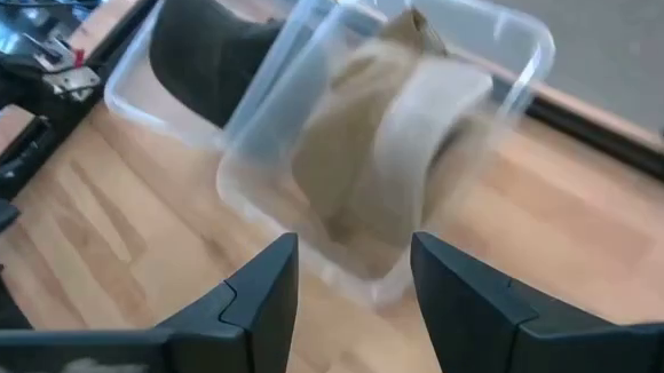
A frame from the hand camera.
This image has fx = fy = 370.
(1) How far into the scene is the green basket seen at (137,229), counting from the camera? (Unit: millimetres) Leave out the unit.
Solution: not in view
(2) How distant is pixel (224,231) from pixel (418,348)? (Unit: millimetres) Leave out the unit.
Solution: 268
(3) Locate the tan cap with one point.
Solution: (386,157)
